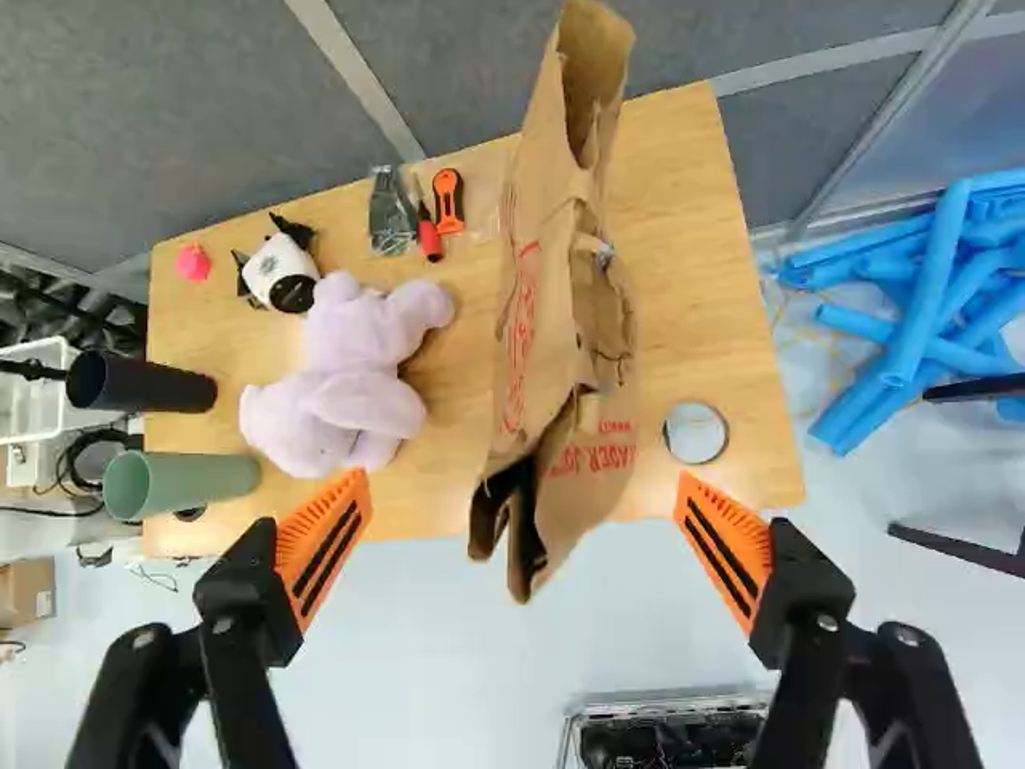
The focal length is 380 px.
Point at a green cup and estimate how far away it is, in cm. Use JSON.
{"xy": [181, 483], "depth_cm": 50.5}
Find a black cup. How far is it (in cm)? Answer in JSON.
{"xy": [141, 382], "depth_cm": 54.7}
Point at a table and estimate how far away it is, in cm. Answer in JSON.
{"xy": [711, 242], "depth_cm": 52.1}
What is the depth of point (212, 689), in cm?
8.7
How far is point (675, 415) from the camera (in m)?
0.51
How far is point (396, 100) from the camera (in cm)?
56.0
